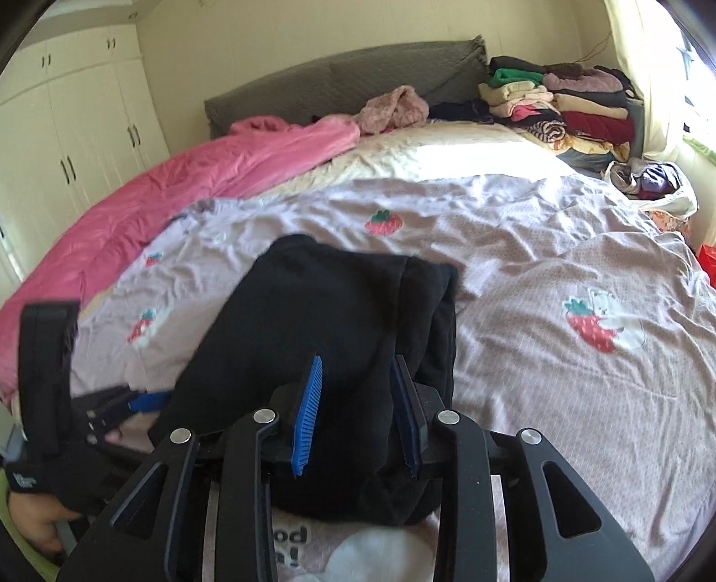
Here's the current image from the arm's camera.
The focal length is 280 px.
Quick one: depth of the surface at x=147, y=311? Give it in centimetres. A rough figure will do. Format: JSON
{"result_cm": 36}
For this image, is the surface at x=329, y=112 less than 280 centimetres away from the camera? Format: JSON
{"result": true}
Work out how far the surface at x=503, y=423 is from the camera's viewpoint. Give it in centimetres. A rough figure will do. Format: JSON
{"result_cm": 15}
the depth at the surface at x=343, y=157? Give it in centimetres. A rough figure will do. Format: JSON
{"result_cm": 96}
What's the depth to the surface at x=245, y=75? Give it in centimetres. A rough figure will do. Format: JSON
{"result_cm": 165}
